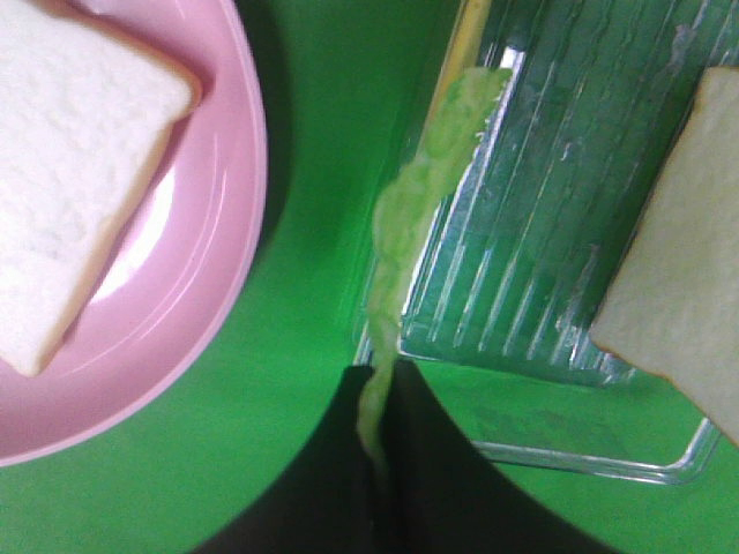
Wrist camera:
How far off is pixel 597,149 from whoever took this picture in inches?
8.3 inches
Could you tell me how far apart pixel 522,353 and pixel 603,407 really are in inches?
1.6 inches
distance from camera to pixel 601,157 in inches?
8.3 inches
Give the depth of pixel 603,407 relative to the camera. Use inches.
9.3 inches
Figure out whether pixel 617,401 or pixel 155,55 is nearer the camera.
Pixel 155,55
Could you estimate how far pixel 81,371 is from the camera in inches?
7.8 inches
